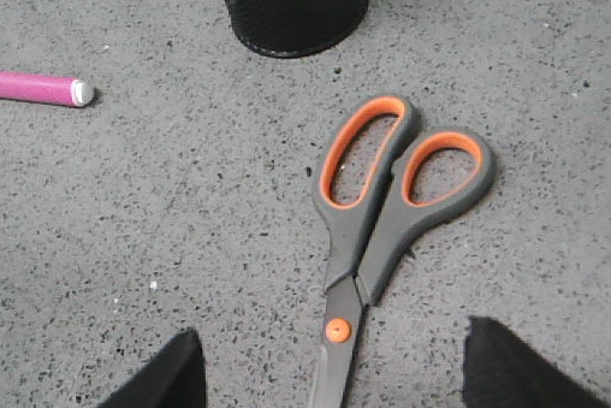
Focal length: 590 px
hand-frame displacement to the bright pink pen: 147 millimetres to the left, then 15 millimetres up, then 238 millimetres forward.
jaw tip to the grey-and-orange scissors distance: 145 millimetres.
depth at the orange pivot at (x=339, y=329): 235 millimetres.
